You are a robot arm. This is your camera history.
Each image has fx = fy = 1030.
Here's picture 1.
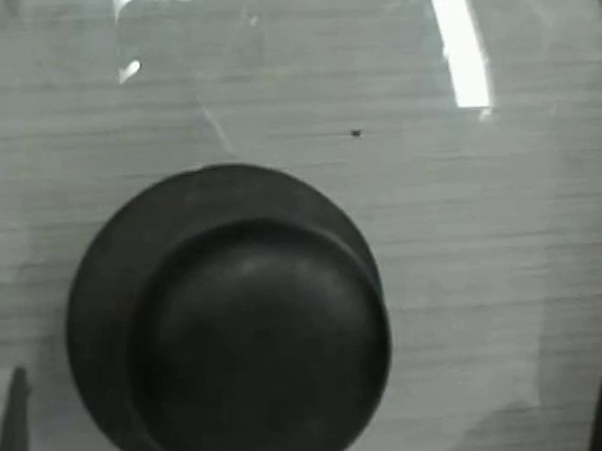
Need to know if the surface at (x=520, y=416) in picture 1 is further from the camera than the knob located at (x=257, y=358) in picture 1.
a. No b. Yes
b
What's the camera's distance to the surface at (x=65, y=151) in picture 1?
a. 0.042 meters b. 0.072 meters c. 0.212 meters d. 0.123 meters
c
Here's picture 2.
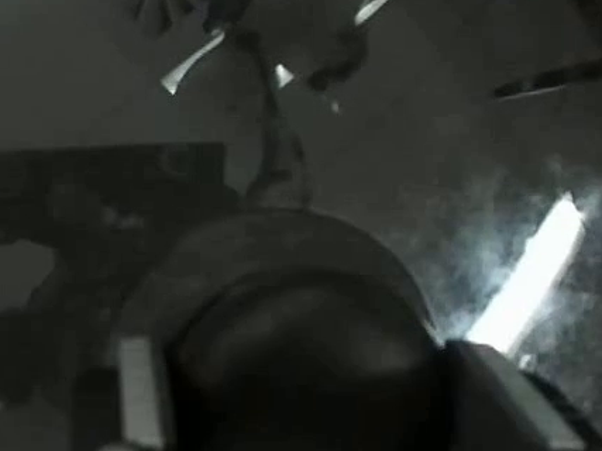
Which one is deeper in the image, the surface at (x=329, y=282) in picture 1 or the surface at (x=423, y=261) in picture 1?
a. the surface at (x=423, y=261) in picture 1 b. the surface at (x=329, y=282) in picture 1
a
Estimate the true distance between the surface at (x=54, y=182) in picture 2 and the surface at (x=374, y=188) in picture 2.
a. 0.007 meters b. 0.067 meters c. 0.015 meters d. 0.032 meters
b
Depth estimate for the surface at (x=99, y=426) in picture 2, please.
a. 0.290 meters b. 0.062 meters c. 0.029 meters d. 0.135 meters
d
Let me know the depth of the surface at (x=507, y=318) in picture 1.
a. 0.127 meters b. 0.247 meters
b
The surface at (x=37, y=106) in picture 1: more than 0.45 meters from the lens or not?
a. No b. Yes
a
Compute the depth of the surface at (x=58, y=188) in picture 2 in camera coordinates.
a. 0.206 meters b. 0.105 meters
a
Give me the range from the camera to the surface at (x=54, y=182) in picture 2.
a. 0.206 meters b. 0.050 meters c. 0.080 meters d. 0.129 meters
a
